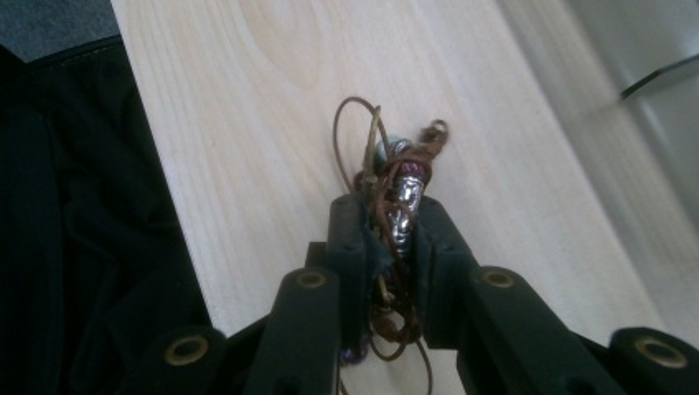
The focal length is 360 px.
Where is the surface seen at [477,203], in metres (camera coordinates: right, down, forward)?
(0.044, 0.002, 0.124)

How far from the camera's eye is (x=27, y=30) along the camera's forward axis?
873mm

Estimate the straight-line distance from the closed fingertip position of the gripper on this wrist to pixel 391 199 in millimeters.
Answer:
21

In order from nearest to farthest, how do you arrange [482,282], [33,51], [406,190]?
[482,282] < [406,190] < [33,51]

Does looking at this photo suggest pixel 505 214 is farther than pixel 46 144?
No

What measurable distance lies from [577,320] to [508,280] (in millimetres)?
68

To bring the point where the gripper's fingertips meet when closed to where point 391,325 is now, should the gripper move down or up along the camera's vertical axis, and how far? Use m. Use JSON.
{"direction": "down", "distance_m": 0.026}

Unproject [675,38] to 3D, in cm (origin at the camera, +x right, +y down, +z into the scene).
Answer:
(11.6, -5.7, 12.7)

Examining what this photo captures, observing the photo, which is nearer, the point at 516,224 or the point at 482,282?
the point at 482,282

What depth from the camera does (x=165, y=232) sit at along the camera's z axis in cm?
22.9

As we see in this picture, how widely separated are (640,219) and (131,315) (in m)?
0.238

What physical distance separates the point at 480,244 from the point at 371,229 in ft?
0.167

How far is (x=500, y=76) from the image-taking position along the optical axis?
13.0 centimetres

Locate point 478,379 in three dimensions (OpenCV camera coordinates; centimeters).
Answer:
(2.4, 3.4, 6.6)

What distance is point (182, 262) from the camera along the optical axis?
0.723ft

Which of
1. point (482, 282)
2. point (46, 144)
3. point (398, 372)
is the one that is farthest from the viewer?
point (46, 144)

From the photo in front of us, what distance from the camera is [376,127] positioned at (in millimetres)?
128

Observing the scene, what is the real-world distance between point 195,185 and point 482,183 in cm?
10.3

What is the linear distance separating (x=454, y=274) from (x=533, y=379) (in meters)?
0.029

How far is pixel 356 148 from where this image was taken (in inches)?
5.08

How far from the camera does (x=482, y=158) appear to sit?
0.412 feet

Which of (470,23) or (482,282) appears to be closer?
(482,282)

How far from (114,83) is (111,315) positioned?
0.538ft

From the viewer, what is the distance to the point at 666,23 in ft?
0.421

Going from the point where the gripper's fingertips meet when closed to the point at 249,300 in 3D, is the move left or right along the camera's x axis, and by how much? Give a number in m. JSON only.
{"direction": "left", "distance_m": 0.043}

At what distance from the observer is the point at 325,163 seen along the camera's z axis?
129 millimetres

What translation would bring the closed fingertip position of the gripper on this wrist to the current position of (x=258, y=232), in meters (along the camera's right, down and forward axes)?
(-0.041, 0.006, 0.015)
